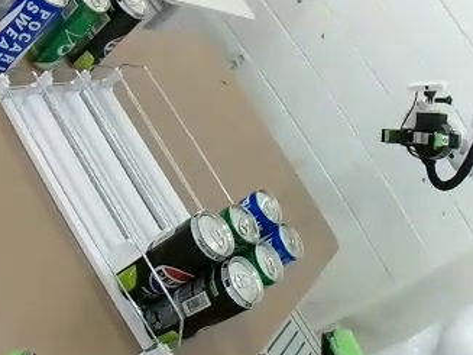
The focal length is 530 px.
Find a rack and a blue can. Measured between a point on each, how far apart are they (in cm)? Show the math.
Rack: at (106, 180), depth ≈ 67.1 cm
Blue can: at (282, 238), depth ≈ 65.3 cm
Offset in the image plane ≈ 23.7 cm
Depth offset = 67.1 - 65.3 = 1.8 cm
Distance = √(offset in the image plane² + depth offset²) = √(23.7² + 1.8²) = 23.8 cm
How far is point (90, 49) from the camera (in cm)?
73.6
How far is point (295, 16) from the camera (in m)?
2.06
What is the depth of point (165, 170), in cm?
79.4
